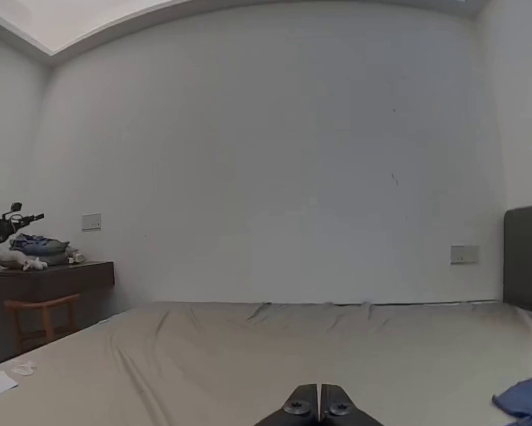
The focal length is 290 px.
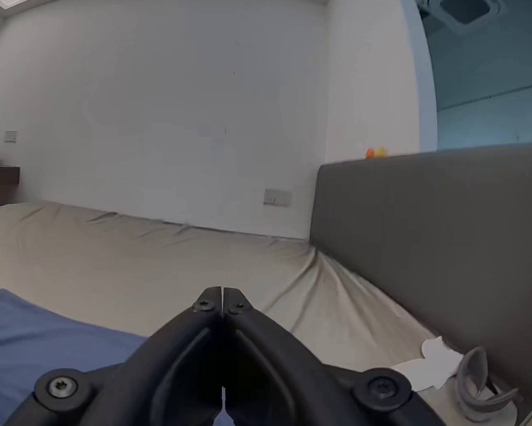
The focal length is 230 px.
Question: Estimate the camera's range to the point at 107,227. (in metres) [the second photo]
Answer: 1.02

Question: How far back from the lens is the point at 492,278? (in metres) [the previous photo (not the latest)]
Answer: 1.22

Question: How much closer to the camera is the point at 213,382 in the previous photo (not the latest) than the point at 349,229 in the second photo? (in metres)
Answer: 0.46

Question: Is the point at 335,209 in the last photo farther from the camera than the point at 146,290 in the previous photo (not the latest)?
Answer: no

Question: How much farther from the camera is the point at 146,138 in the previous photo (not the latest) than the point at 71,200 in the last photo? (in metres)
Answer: 0.41

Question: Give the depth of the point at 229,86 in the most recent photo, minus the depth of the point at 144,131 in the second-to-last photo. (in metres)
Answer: -0.32

